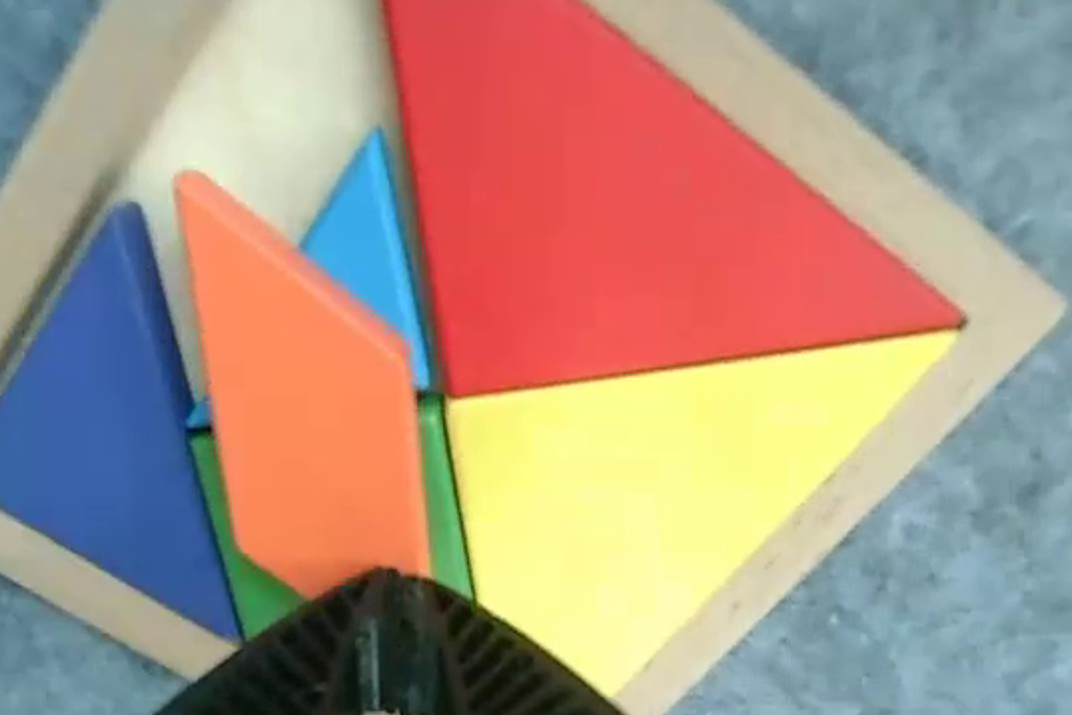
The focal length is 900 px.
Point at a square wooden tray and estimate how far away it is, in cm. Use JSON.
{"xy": [14, 212], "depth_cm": 11.6}
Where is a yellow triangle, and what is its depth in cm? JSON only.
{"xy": [657, 488], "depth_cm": 12.6}
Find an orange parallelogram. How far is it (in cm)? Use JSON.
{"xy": [308, 406], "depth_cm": 11.8}
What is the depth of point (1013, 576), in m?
0.140
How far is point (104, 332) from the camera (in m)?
0.120
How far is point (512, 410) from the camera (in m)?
0.122
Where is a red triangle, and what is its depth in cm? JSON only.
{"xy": [597, 186], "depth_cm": 11.2}
